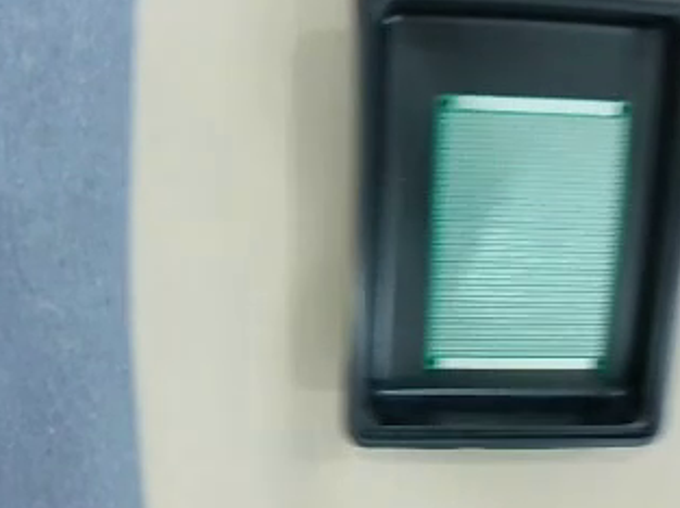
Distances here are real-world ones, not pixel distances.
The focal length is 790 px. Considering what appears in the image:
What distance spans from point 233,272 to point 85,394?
3.621 ft

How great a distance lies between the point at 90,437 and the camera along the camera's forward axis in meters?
1.36

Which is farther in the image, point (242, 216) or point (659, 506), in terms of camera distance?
point (659, 506)

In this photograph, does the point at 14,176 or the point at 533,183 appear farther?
the point at 14,176

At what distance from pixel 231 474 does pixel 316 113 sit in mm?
175

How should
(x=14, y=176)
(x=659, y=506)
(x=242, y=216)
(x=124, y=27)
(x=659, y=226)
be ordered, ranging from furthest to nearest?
(x=14, y=176)
(x=124, y=27)
(x=659, y=506)
(x=242, y=216)
(x=659, y=226)

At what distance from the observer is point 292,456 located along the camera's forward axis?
1.180ft

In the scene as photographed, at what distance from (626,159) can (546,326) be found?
81 millimetres

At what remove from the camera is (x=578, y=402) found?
330 millimetres

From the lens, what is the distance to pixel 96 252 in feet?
4.15

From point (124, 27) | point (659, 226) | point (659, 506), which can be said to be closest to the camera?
point (659, 226)

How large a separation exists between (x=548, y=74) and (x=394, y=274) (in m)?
0.10

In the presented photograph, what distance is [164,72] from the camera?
1.042ft

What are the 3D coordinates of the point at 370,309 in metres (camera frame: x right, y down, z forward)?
(0.012, 0.022, 0.315)

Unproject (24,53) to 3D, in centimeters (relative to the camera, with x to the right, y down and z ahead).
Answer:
(-52.1, -33.2, 119.0)

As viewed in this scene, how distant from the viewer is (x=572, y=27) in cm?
29.6

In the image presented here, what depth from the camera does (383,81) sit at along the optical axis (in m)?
0.30

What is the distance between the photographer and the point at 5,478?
4.598ft

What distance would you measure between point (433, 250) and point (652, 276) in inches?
3.68

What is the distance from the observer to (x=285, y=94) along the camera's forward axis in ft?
1.04

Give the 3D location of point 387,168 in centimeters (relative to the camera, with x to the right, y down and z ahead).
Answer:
(1.9, -3.5, 31.7)

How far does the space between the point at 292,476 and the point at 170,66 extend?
0.20m
